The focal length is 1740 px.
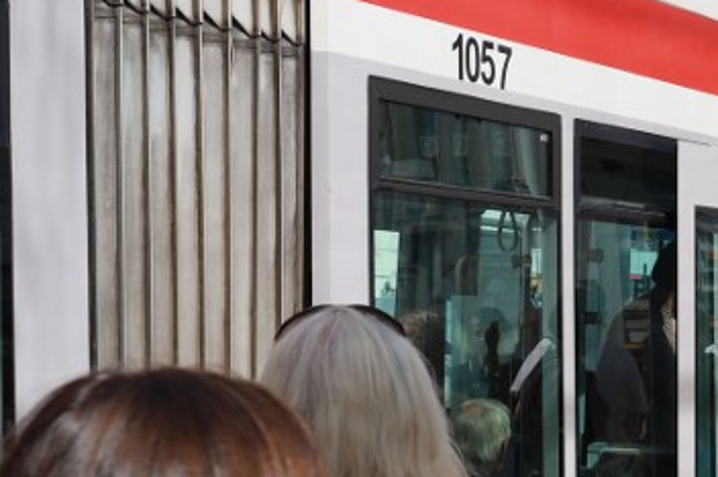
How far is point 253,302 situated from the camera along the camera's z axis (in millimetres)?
4389

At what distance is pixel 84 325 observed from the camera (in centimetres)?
389

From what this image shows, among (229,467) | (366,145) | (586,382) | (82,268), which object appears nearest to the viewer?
(229,467)

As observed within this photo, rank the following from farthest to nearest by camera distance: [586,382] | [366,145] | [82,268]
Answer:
[586,382] → [366,145] → [82,268]

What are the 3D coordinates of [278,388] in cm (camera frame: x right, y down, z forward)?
(-11, 21, 244)

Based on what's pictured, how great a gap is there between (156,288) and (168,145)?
35cm

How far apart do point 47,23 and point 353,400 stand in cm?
181

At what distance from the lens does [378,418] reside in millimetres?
2410

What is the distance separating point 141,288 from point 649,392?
2296 mm

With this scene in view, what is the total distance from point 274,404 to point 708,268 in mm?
4964

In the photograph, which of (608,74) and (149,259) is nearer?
(149,259)

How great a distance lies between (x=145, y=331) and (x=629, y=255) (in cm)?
213

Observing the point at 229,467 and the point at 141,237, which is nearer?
the point at 229,467

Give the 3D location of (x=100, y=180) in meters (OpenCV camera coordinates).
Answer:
(-0.58, -0.13, 4.04)

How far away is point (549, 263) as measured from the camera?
17.4ft

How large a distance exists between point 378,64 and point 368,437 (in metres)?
2.43

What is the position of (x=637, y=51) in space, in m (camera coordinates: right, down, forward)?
(0.93, -0.63, 5.84)

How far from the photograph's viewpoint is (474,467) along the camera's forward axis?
16.4 feet

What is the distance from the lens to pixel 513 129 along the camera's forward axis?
205 inches

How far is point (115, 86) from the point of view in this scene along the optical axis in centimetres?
411

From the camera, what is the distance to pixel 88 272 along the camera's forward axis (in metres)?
3.95

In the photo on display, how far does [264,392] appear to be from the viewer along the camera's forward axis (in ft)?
4.42

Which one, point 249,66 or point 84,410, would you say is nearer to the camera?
point 84,410
